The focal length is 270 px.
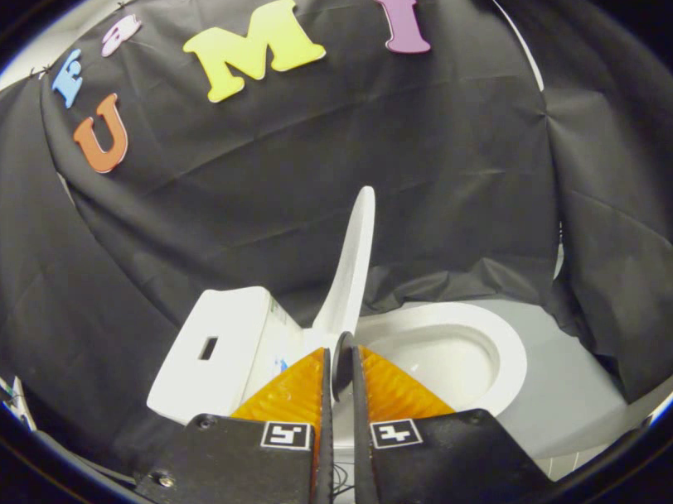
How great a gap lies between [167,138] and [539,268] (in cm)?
158.4

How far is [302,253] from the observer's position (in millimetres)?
1088

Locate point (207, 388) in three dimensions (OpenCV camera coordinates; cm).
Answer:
(-20.2, 24.8, 32.9)

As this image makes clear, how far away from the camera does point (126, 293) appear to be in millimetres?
949

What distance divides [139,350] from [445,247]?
1.546 m

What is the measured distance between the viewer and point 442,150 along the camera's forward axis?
0.799 meters

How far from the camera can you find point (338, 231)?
3.355 ft

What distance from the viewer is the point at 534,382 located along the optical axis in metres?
0.604

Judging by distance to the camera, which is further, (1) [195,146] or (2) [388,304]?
(2) [388,304]

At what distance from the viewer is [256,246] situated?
3.470ft

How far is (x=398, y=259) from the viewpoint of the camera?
1.142 meters

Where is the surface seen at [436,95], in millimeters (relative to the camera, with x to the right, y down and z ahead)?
(316, -568, 661)

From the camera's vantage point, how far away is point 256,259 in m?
1.104

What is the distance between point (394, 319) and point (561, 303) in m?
0.878

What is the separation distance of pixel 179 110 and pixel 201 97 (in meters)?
0.100

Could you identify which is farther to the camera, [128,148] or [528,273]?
[528,273]

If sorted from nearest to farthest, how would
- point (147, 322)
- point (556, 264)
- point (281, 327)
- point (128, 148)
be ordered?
point (281, 327), point (128, 148), point (556, 264), point (147, 322)

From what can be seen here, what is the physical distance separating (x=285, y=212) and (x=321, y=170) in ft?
0.741

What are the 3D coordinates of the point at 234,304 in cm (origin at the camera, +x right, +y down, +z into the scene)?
(-21.4, 12.8, 52.2)

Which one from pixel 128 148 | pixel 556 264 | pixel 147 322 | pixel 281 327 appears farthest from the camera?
pixel 147 322

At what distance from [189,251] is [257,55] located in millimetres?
933

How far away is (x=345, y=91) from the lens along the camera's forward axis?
0.664 metres

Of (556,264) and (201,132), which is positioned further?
(556,264)
